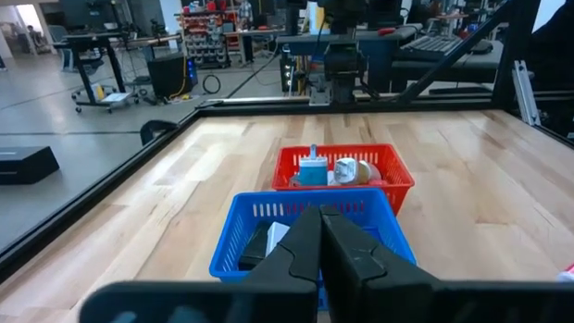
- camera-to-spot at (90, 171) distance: 2.503 m
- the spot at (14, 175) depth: 2.355 m
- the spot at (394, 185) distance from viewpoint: 0.308 m
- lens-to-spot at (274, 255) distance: 0.067 m
